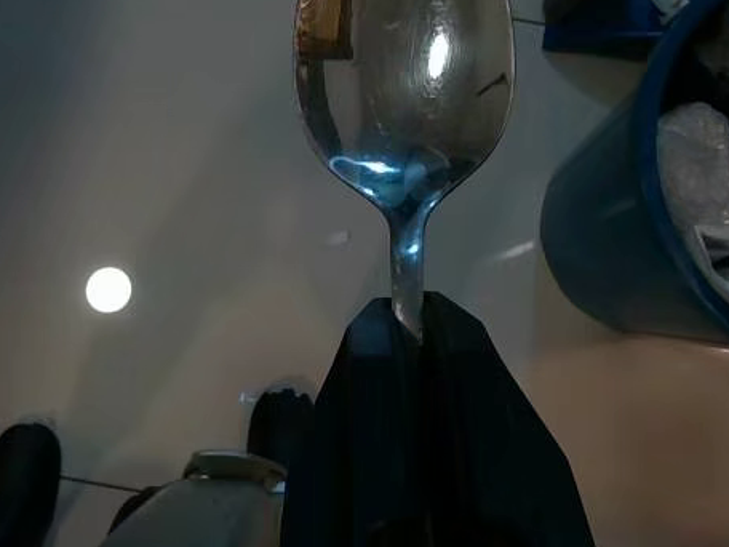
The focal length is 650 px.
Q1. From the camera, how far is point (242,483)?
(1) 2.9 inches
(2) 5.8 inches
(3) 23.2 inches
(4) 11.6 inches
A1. (4) 11.6 inches

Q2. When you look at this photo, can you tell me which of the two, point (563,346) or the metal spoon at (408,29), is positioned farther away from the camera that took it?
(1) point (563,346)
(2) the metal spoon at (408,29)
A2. (1) point (563,346)

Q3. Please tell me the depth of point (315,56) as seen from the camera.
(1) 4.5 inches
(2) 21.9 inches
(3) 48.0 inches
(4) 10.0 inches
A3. (1) 4.5 inches

